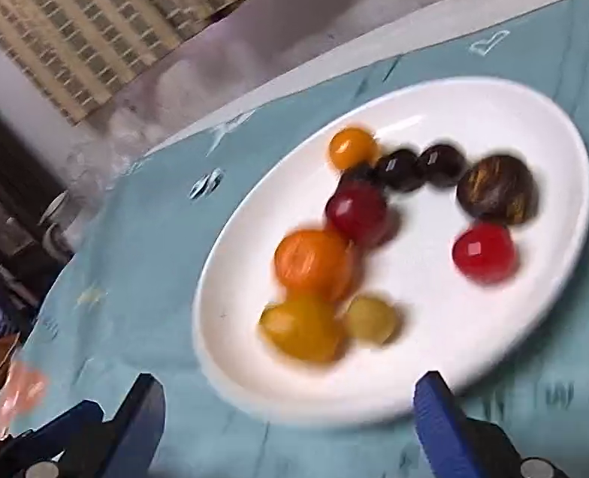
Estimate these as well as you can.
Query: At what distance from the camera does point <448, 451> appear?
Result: 88 mm, roughly.
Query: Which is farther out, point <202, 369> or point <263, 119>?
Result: The more distant is point <263, 119>.
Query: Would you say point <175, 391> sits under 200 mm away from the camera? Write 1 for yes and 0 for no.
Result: 0
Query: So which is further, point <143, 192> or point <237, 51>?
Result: Point <237, 51> is the farther one.
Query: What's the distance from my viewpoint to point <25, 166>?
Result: Roughly 1470 mm.
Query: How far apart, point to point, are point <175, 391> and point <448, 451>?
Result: Looks like 257 mm.
